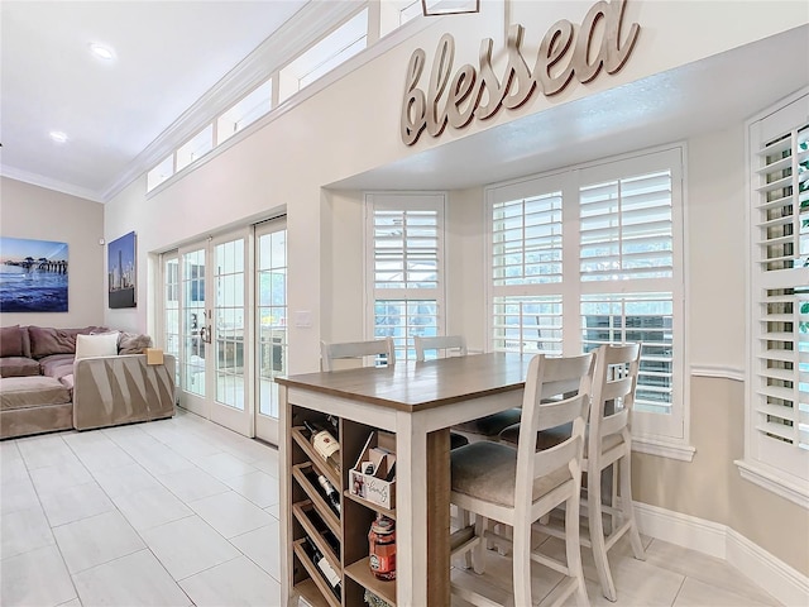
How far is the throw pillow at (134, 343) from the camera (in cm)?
470.3
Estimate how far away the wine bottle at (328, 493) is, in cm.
147.8
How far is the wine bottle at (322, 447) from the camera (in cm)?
147.7
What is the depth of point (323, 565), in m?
1.515
